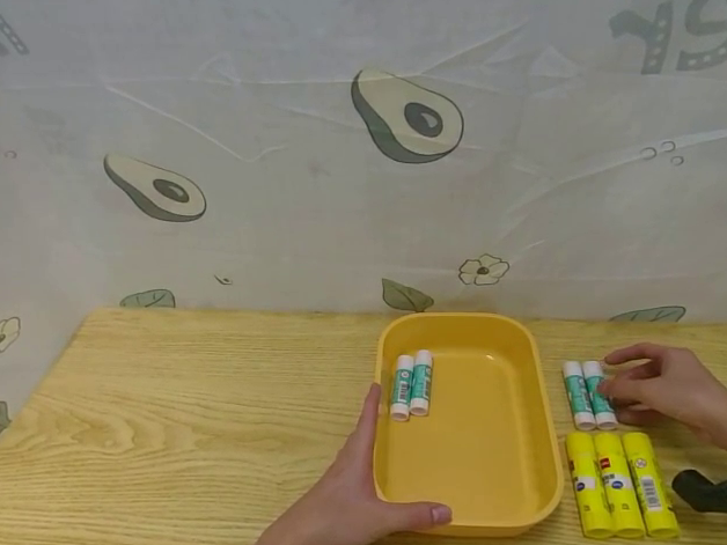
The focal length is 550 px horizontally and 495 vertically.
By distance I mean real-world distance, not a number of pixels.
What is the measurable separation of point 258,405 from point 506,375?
27.3cm

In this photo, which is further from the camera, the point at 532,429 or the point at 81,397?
the point at 81,397

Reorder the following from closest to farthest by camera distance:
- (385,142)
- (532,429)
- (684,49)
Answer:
(684,49) → (385,142) → (532,429)

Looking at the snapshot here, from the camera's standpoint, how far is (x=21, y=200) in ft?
1.939

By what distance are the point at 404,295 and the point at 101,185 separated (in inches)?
13.93

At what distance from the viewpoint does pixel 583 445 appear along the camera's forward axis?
51.5cm

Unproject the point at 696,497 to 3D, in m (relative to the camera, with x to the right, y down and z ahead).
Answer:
(0.261, 0.195, 0.436)

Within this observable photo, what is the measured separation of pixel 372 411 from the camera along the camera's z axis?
508mm

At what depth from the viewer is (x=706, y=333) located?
61.8 centimetres

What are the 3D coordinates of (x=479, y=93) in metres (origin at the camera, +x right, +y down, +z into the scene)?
(0.092, -0.157, 0.429)

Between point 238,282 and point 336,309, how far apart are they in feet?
0.413

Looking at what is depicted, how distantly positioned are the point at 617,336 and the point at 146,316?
577mm

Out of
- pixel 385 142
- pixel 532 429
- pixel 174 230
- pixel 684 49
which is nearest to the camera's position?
pixel 684 49

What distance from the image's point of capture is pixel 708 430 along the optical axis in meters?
0.450

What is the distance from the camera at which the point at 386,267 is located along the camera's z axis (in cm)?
61.0

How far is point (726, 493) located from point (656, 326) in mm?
246

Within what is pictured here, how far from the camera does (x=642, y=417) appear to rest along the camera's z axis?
1.778ft

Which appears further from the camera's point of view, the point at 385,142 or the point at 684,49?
the point at 385,142

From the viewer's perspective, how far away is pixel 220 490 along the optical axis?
541mm

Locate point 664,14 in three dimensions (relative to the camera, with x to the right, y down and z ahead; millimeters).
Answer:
(208, -197, 368)

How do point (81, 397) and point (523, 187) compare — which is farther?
point (81, 397)

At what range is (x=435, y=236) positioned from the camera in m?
0.562

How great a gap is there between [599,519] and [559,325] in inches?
9.46
